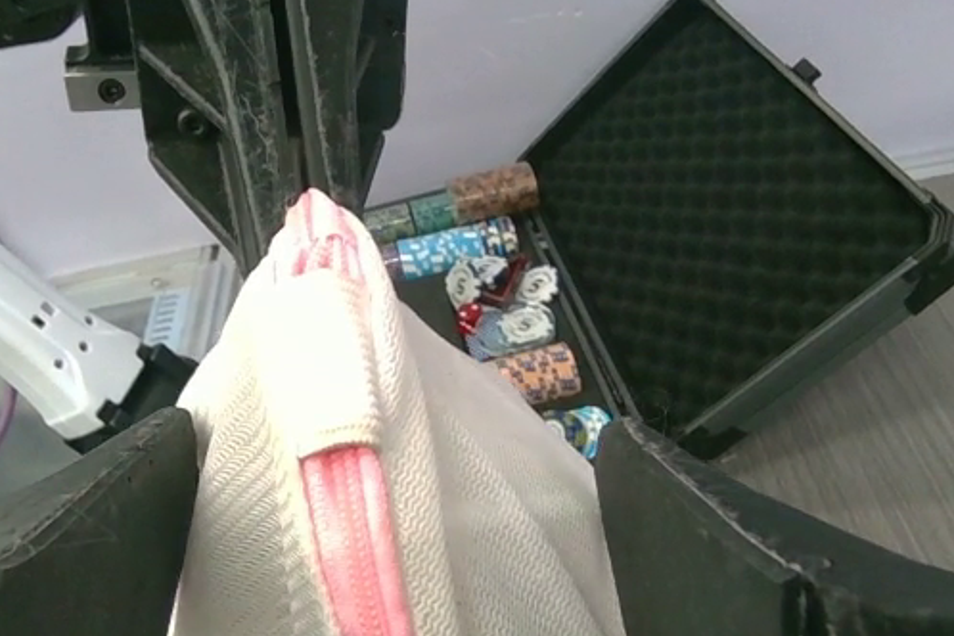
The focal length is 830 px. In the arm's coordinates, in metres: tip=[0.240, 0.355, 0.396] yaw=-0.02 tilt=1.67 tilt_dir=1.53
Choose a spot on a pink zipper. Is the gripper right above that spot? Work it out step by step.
Pink zipper: at (345, 479)
Where the gripper would land: (394, 432)
Gap right in the image ≈ 0.001 m
Gap up in the image ≈ -0.033 m
Image right, in the arm's axes = (cos(yaw), sin(yaw)) = (cos(-0.02), sin(-0.02)) = (1.000, -0.020)
Image up, in the arm's axes = (-sin(yaw), cos(yaw)) = (0.020, 1.000)
Move = gap right · image right + gap up · image up = 0.001 · (1.000, -0.020) + (-0.033) · (0.020, 1.000) = (0.000, -0.033) m
Goal = tip + move = (0.240, 0.355) + (0.000, -0.033) = (0.240, 0.322) m
Distance to move = √(0.000² + (-0.033)²) = 0.033 m
Lined up (within 0.02 m)? 0.033 ≥ 0.02, so no
